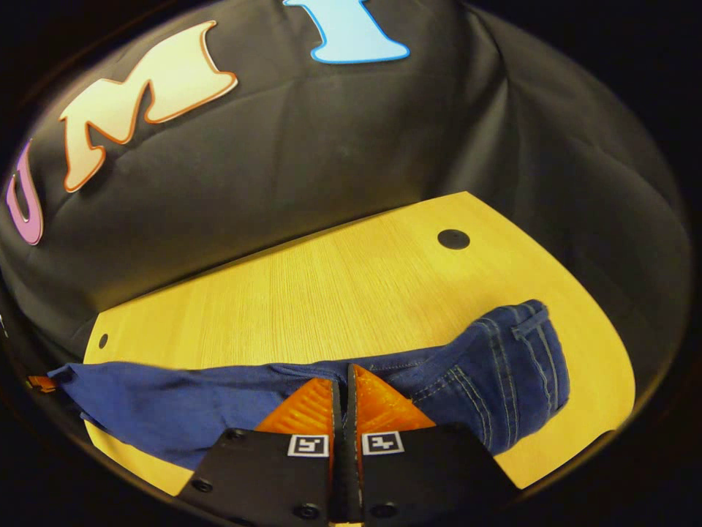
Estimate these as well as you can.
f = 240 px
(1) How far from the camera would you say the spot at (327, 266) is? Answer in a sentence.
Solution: That's 14.7 inches.
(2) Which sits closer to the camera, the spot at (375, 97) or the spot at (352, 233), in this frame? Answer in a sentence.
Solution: It looks like the spot at (375, 97) is nearer.
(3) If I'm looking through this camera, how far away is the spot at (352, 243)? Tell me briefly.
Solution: Close to 15.9 inches.
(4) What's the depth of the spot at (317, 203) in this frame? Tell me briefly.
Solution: About 15.1 inches.
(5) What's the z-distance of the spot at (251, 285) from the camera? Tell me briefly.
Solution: Close to 14.2 inches.
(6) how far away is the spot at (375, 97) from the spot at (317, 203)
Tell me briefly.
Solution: 8.8 inches
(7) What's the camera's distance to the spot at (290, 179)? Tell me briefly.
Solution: 12.8 inches.
